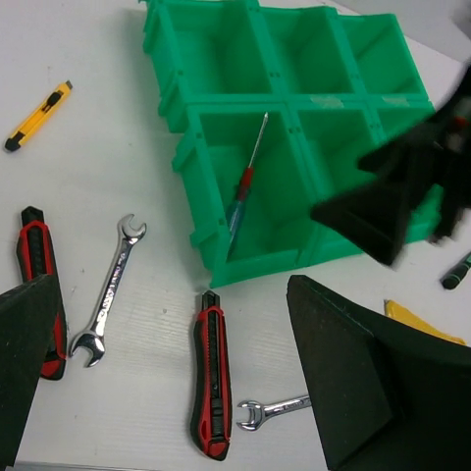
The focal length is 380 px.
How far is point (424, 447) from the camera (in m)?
0.068
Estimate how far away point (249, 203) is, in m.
0.454
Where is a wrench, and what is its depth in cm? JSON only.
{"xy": [89, 339], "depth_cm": 36.0}
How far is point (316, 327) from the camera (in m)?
0.118
